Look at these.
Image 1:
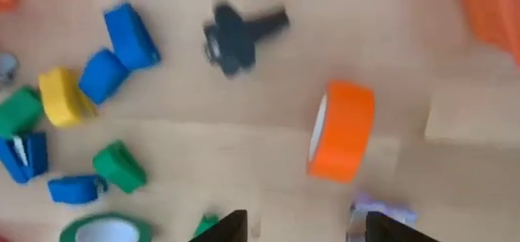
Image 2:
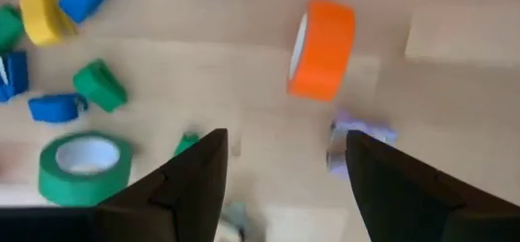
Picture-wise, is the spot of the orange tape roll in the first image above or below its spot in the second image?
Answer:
below
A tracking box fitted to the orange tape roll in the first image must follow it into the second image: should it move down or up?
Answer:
up
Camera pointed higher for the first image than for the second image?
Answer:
yes
